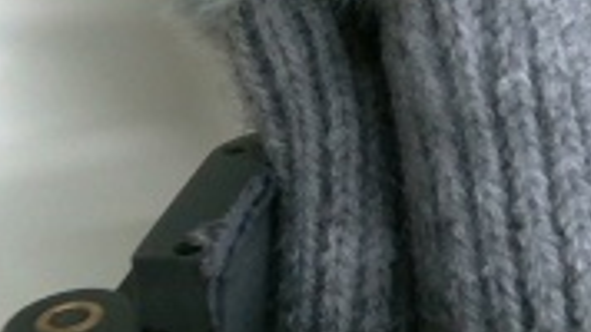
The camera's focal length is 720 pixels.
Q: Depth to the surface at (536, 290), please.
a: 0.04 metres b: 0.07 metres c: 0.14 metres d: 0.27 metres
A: b
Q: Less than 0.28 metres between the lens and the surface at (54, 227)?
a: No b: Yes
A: b
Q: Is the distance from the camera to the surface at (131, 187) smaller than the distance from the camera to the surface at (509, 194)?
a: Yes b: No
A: b
